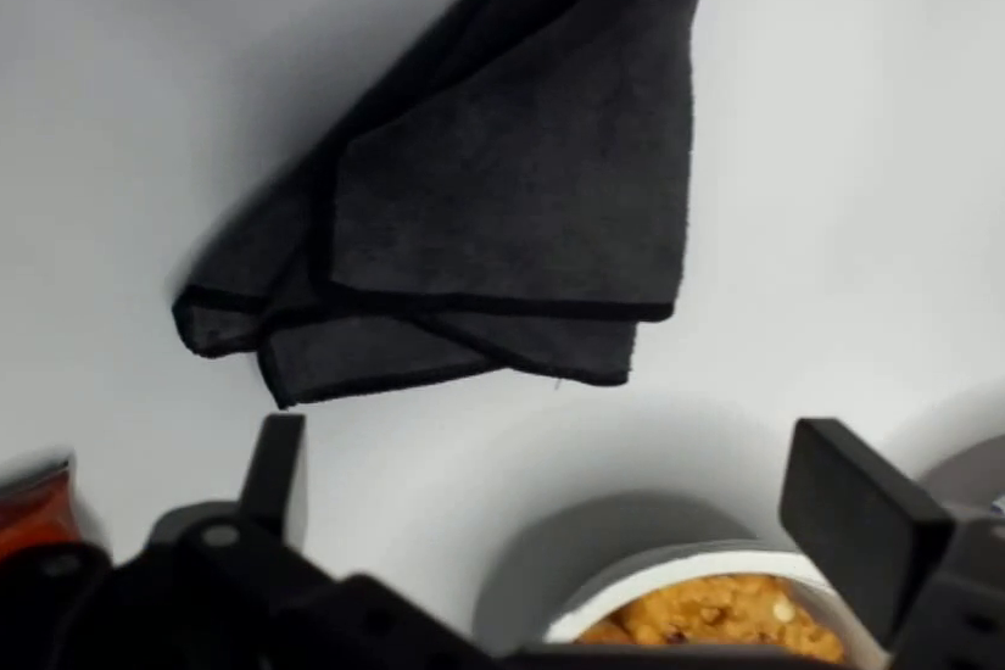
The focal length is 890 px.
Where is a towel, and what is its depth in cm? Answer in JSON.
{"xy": [525, 184], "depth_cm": 25.8}
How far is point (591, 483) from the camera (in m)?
0.33
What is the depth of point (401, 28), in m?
0.29
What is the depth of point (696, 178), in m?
0.30
